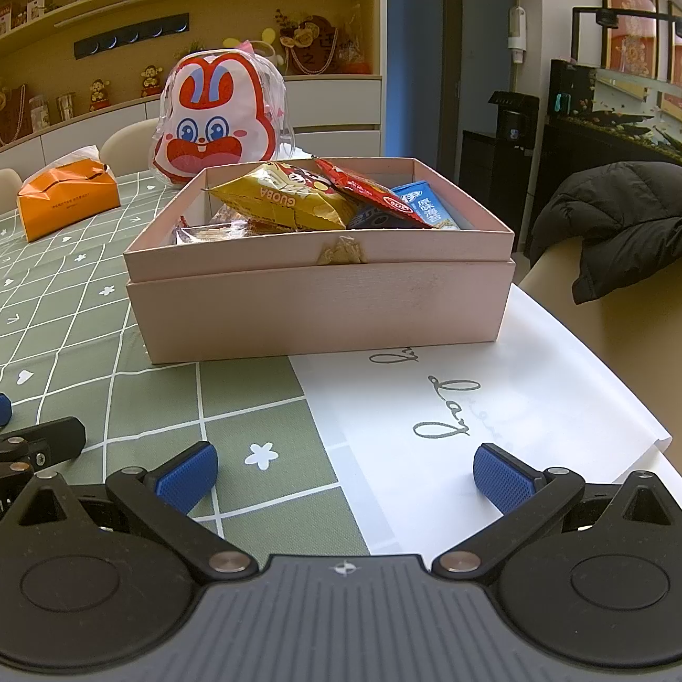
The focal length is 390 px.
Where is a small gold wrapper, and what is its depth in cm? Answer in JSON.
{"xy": [341, 251], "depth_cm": 17.5}
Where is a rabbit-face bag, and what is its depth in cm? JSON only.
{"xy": [215, 124], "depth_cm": 44.5}
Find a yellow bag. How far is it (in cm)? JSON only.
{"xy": [288, 202], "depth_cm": 19.8}
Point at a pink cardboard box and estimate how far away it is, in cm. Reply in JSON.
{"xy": [320, 310], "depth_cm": 19.2}
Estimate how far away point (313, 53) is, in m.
1.215
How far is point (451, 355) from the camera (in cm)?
20.6
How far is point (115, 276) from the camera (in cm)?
28.9
